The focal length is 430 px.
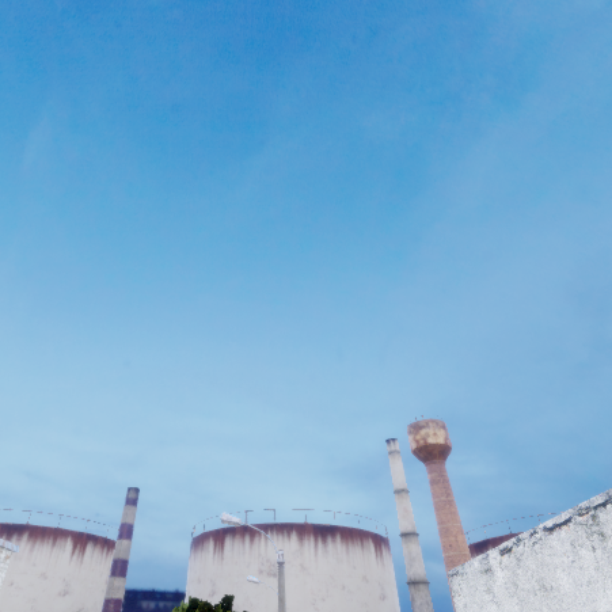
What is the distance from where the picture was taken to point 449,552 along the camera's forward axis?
73.8 metres

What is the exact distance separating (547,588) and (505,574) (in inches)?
70.2

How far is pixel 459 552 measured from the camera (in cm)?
7337

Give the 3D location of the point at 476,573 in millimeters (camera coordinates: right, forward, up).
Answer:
(4609, 12459, -7523)

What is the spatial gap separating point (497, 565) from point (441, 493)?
249ft

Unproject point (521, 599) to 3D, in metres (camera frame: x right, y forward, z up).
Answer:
(4.77, 10.27, -6.73)

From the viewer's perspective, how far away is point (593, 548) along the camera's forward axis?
26.6ft

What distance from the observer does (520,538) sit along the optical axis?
1034cm

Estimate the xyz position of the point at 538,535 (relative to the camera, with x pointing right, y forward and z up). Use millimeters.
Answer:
(4793, 9690, -4928)

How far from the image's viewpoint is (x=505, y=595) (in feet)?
36.0

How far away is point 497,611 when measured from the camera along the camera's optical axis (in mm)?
11347

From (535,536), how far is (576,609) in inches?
57.1

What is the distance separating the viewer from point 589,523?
323 inches

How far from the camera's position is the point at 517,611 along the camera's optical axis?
10.4 meters

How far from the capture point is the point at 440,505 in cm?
7865
